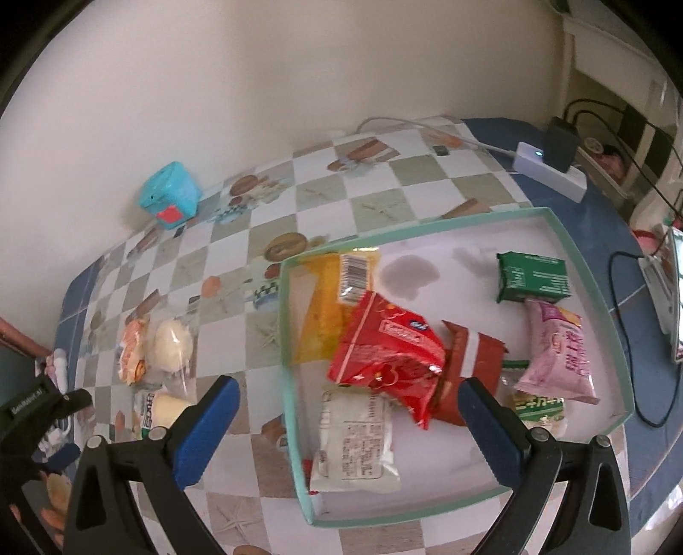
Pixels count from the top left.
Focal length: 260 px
How far back from the lens is the point at <224, 152>? In centimeters, please. Roughly is fine.
36 centimeters
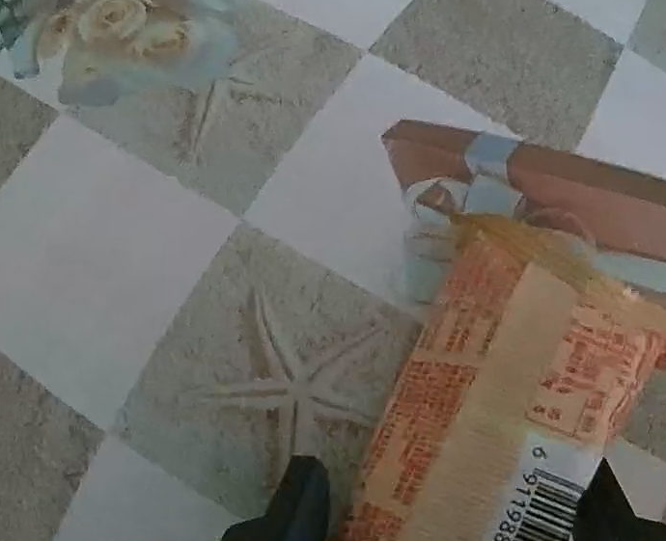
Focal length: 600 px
How far back from the lens is the point at <357, 336>? In centimeters, please. Roughly is fine.
14 centimeters
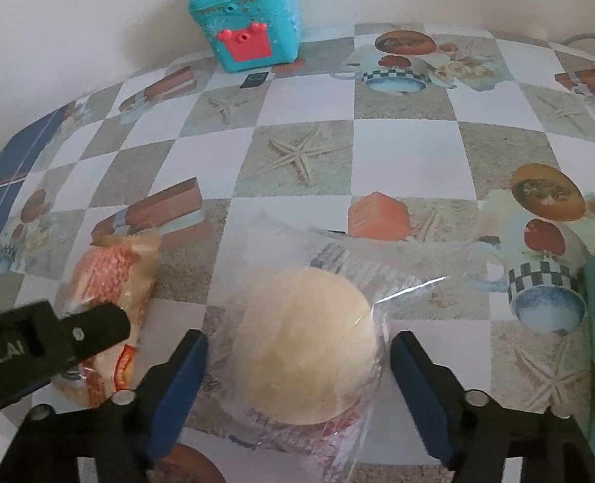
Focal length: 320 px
How far back from the lens is the point at <555, 352>? In centimeters, please. Roughly is fine.
10 centimeters
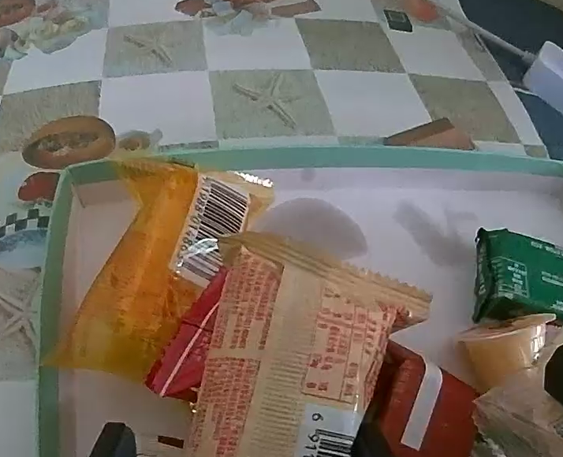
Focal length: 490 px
How far back from the lens is the point at <114, 165>? In centimeters, please. Roughly is fine.
21 centimeters
